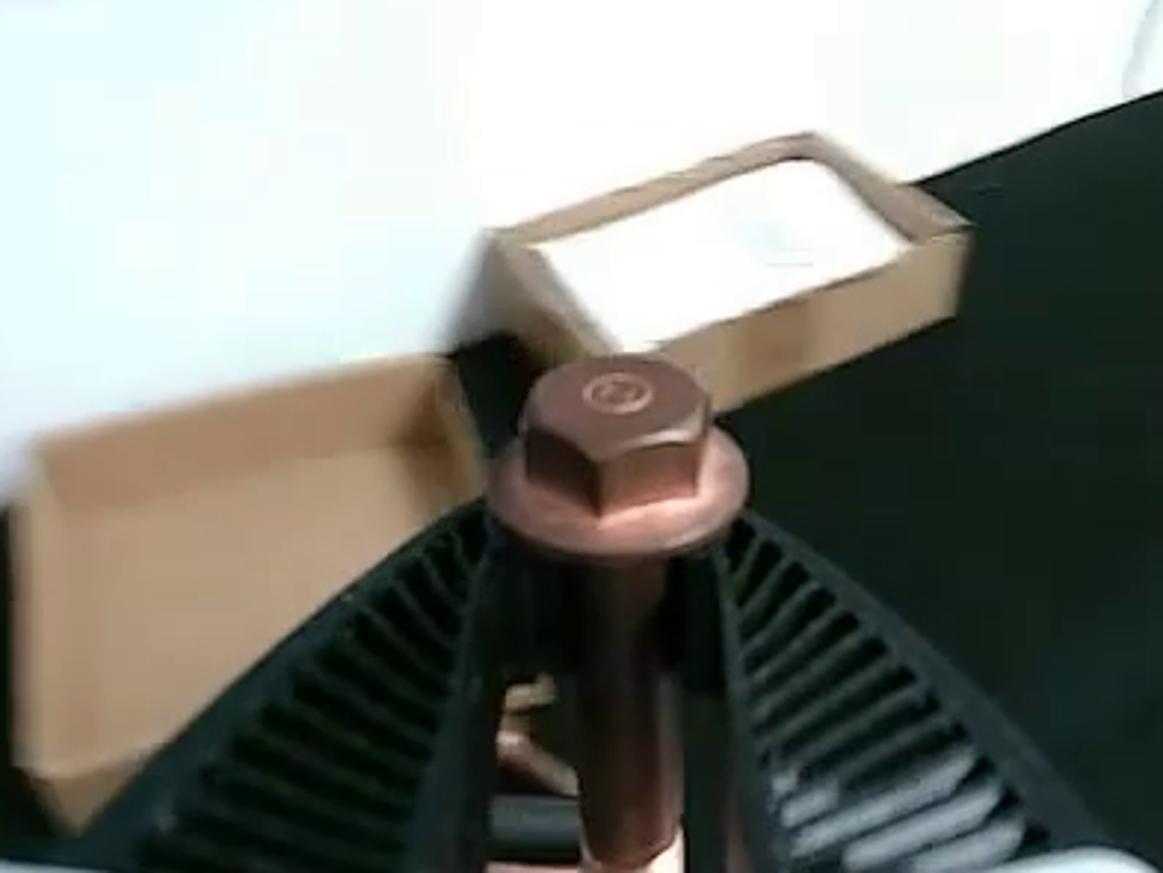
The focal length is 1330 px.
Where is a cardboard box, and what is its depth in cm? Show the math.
Pixel: (190, 531)
Edge pixels: (16, 672), (385, 362)
Apparent size = sqrt((385 - 16)**2 + (672 - 362)**2) = 482 px
Physical size ~ 16.4 cm
Depth = focal length * physical size / apparent size = 1330 * 16.4 / 482 = 45.3 cm
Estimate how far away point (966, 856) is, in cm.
8.3
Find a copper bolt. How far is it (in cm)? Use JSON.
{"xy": [617, 480], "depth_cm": 11.3}
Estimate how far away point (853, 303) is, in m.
0.584
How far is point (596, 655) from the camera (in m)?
0.121
